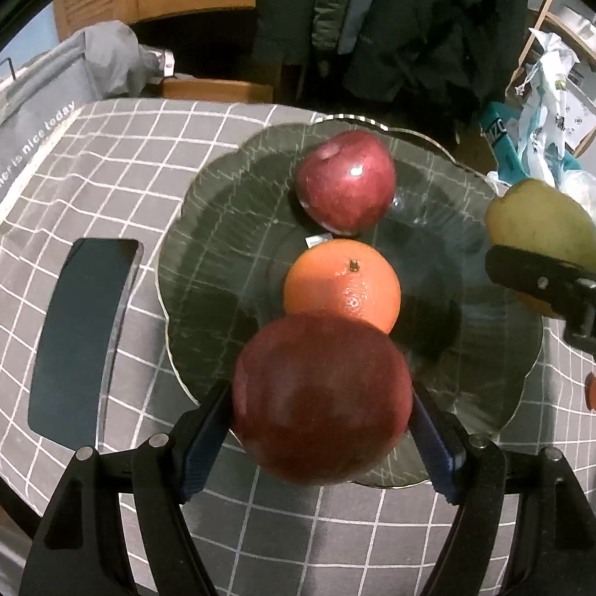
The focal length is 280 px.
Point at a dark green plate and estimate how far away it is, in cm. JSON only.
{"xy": [210, 257], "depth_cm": 16.9}
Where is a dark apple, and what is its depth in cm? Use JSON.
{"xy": [322, 397], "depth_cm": 8.0}
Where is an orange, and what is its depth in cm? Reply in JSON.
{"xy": [343, 287], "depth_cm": 13.4}
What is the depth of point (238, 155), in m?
0.16
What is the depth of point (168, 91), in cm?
50.0
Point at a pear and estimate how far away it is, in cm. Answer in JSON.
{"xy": [544, 229], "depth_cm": 9.2}
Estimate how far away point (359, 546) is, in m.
0.13
